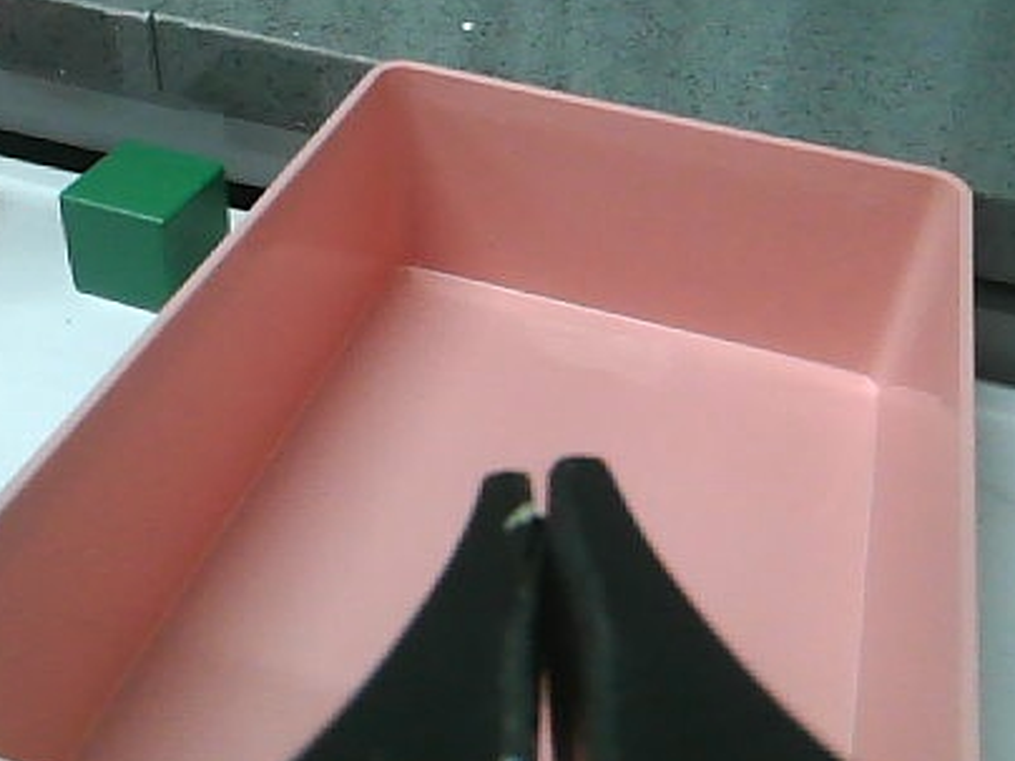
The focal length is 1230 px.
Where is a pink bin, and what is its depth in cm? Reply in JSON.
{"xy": [491, 275], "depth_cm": 53.4}
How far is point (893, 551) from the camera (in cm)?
39.2
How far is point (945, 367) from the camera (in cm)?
39.7
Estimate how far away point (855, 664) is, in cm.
39.2
